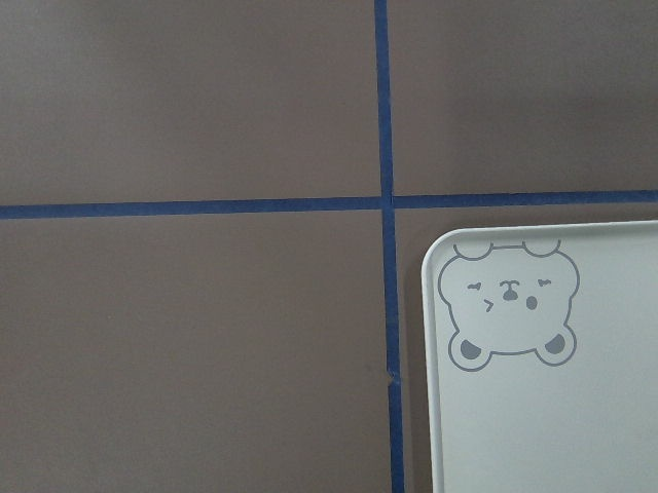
What's the distance from my viewpoint to the spot at (x=527, y=190)? I need it in centimeters. Just the number. -> 37.9
What's the distance from my viewpoint to the spot at (x=253, y=264)? I need it in centimeters. Just the number. -> 36.6
What's the distance from my viewpoint to the spot at (x=636, y=235)? I need it in centimeters. Just the number. -> 38.1
What's the distance from my viewpoint to the spot at (x=295, y=103)? I need it in centimeters. Just the number. -> 37.2
What's the distance from my viewpoint to the spot at (x=532, y=62)? I need it in centimeters. Just the number. -> 38.2
